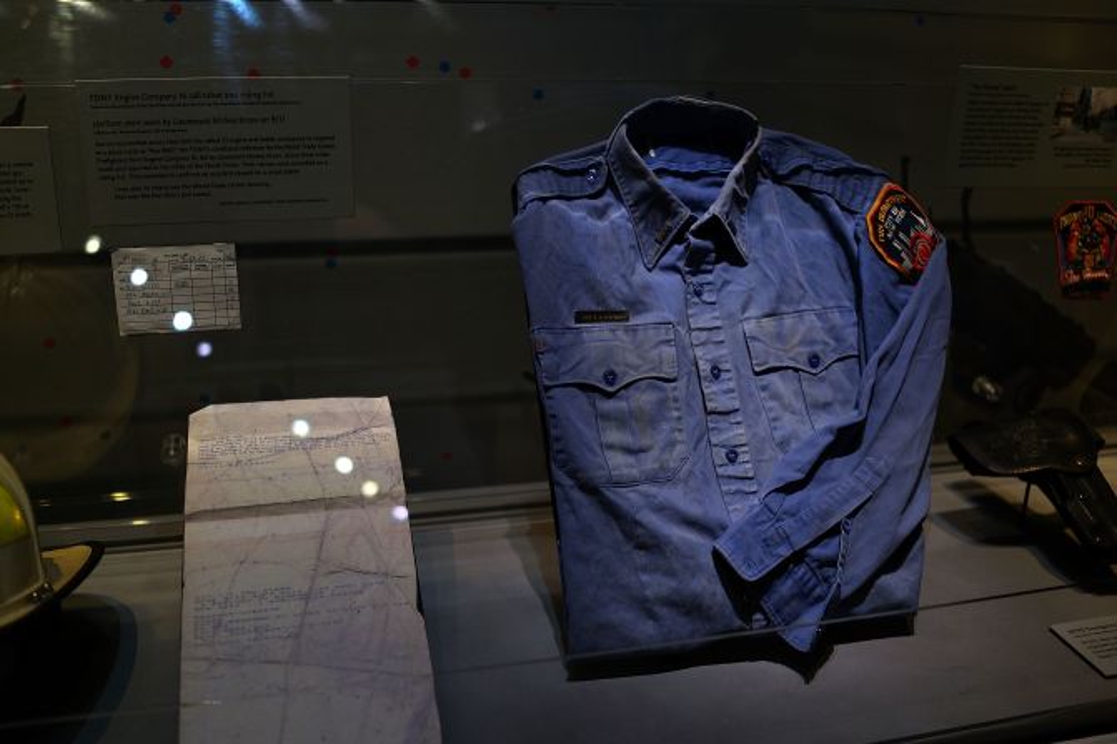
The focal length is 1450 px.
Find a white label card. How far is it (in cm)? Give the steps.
Position in the image: (177, 288)
Edges: (117, 290), (238, 288)
Apparent size = sqrt((238 - 117)**2 + (290 - 288)**2) = 121 px
Real size ~ 12.9 cm
Distance from the camera = focal length * real size / apparent size = 1450 * 12.9 / 121 = 154.6 cm
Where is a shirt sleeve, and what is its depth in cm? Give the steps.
Position in the image: (854, 465)
Edges: (781, 634), (944, 242)
Apparent size = sqrt((944 - 781)**2 + (634 - 242)**2) = 425 px
Real size ~ 40.9 cm
Distance from the camera = focal length * real size / apparent size = 1450 * 40.9 / 425 = 139.5 cm
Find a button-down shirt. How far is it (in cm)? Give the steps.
Position in the image: (728, 378)
Edges: (678, 99), (798, 648)
Apparent size = sqrt((798 - 678)**2 + (648 - 99)**2) = 562 px
Real size ~ 55.7 cm
Distance from the camera = focal length * real size / apparent size = 1450 * 55.7 / 562 = 143.7 cm
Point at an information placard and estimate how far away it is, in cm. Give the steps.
Position in the image: (217, 148)
Edges: (84, 148), (350, 148)
Apparent size = 350 - 84 = 266 px
Real size ~ 27.6 cm
Distance from the camera = focal length * real size / apparent size = 1450 * 27.6 / 266 = 150.5 cm
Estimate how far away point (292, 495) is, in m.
1.36
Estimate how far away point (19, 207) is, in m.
1.49
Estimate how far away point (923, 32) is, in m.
1.68
